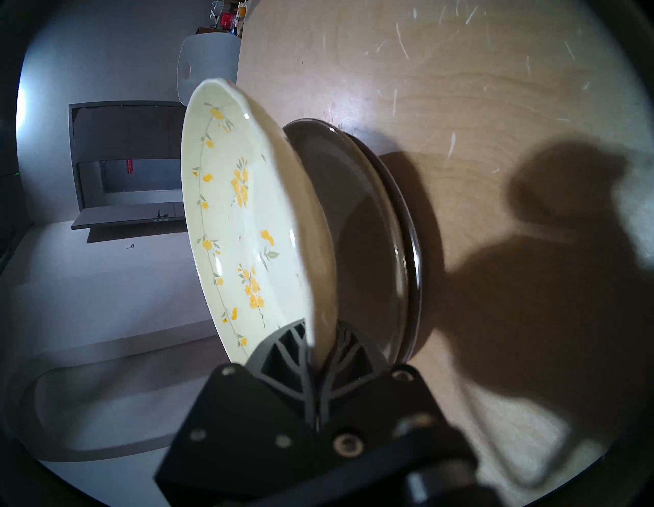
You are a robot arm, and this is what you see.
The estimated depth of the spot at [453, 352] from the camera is 14.0 centimetres.
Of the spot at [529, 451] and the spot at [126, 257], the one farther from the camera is the spot at [126, 257].
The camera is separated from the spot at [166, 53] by 268.6 centimetres.
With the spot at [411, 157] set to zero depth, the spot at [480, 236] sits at -2.9 centimetres.
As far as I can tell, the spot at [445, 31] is 11.4 centimetres from the camera.
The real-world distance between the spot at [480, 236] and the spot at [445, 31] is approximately 11.6 centimetres.
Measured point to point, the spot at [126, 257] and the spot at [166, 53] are 267.5 centimetres apart.
